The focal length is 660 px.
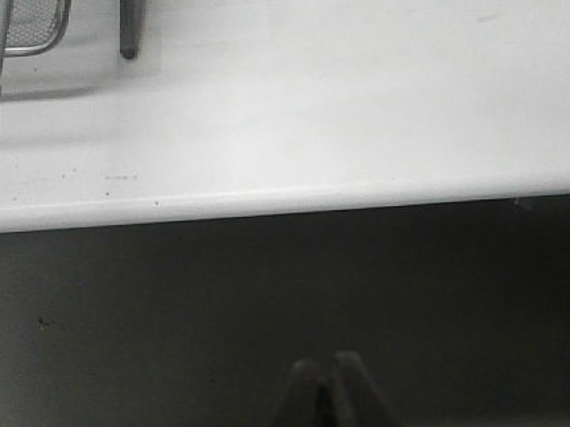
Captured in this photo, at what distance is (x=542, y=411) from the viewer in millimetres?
1040

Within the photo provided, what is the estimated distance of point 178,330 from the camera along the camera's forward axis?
1.171 m

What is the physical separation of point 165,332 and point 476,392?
0.540 meters

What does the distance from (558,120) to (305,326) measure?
0.786m

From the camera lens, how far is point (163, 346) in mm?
1164

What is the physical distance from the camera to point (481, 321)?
1.108m

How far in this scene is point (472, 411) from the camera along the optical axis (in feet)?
3.465

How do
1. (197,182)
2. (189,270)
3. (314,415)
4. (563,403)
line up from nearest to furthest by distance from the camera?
(314,415), (197,182), (563,403), (189,270)

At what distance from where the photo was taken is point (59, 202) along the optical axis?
1.393ft

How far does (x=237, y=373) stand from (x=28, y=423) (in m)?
0.359

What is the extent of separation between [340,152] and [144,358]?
2.768 feet

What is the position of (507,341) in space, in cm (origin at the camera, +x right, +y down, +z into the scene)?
(37.2, 21.4, 109.0)

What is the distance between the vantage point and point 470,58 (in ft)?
1.437

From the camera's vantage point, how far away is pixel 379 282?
1.154 meters

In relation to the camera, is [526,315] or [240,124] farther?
[526,315]

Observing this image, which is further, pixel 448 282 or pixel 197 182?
pixel 448 282

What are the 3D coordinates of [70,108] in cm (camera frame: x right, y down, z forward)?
(-14.2, -6.9, 45.2)

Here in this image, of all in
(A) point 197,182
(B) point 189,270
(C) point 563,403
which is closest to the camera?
(A) point 197,182

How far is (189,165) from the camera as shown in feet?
1.396

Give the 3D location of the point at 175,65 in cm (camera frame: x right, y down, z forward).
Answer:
(-7.4, -10.0, 45.8)

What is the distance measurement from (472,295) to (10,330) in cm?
81.7

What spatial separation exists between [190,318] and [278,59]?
0.795 metres

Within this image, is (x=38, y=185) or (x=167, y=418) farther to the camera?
(x=167, y=418)
